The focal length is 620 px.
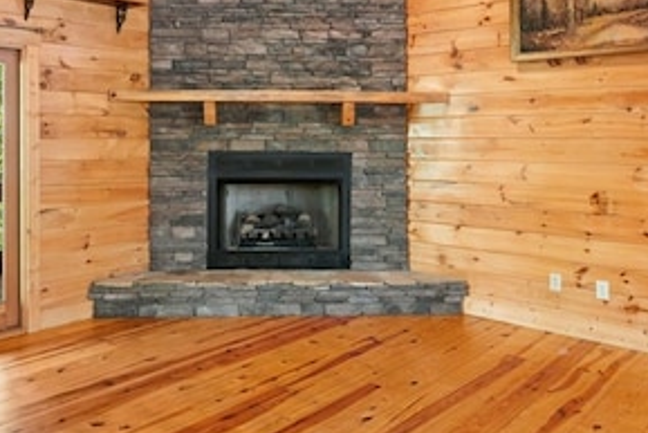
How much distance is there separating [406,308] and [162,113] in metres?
2.41

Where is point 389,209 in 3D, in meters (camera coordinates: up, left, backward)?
(0.08, -0.51, -5.04)

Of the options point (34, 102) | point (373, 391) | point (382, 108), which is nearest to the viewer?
point (373, 391)

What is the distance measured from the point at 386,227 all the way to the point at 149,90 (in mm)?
2148

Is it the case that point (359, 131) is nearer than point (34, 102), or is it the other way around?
point (34, 102)

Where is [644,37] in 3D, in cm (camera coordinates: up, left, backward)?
(113, -199, -386)

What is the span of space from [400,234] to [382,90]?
115cm

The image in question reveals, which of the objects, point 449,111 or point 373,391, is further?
point 449,111

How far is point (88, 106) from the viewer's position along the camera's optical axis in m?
4.50

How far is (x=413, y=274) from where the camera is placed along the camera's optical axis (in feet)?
16.3

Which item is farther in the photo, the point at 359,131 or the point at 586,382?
the point at 359,131

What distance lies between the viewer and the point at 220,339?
13.9 feet

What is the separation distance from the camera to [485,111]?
4.59 meters

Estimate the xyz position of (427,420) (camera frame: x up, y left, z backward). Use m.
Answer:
(-0.94, -0.48, -3.16)

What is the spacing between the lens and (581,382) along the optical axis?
368 centimetres

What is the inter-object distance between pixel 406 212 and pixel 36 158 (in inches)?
110

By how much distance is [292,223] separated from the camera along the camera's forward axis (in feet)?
17.1

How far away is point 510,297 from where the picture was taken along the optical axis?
4682mm

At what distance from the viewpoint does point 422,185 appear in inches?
196

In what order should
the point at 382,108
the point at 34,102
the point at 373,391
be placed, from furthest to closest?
the point at 382,108
the point at 34,102
the point at 373,391

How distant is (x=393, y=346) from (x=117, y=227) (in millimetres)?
2262

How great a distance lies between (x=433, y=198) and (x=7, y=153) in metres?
3.13

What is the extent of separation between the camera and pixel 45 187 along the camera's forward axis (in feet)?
14.3
